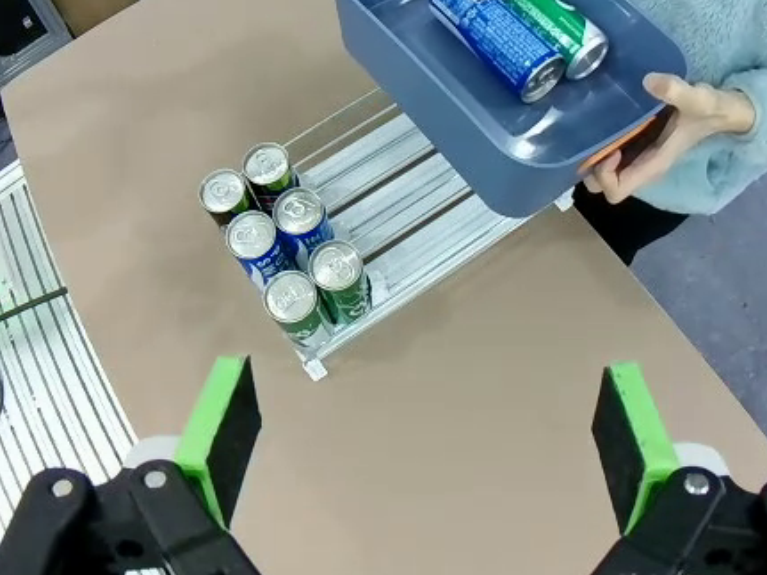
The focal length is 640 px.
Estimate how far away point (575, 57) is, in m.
0.523
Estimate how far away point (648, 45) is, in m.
0.519
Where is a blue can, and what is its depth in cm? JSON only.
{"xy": [461, 2], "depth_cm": 54.2}
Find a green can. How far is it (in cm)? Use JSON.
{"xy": [568, 31], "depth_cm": 52.4}
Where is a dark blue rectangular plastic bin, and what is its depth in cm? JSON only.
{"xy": [529, 164], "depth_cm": 43.3}
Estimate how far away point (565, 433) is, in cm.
66.0
